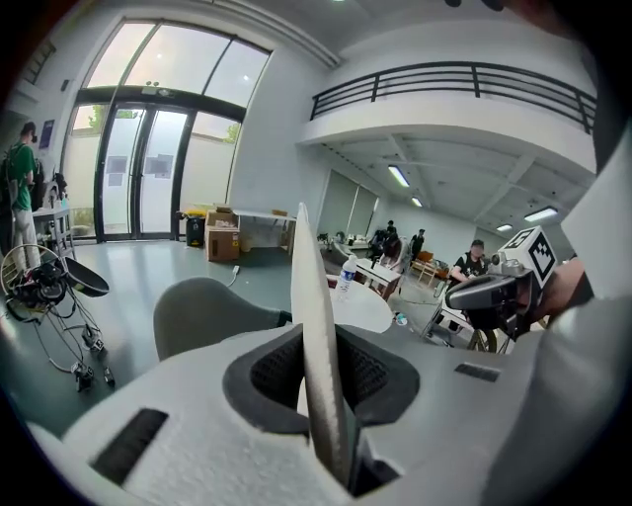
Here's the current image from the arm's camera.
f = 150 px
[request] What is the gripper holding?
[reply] Nothing
[request] Quick one: depth of the surface at column 447, row 204? No need to be exact. Write numbers in words.
[reply] Thirteen feet.
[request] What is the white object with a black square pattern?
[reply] A cube with fiducial markers
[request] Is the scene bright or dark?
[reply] Bright
